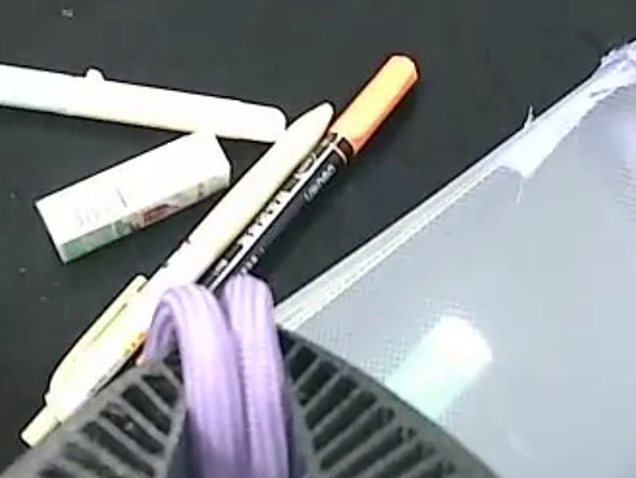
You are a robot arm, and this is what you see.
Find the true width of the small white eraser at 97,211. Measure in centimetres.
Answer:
2.0 cm
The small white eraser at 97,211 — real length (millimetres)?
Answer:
59 mm
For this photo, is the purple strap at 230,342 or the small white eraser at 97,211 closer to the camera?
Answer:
the purple strap
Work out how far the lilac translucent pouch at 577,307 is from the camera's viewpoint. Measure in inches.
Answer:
11.3 in
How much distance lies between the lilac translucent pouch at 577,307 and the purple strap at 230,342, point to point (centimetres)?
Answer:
19.1 cm
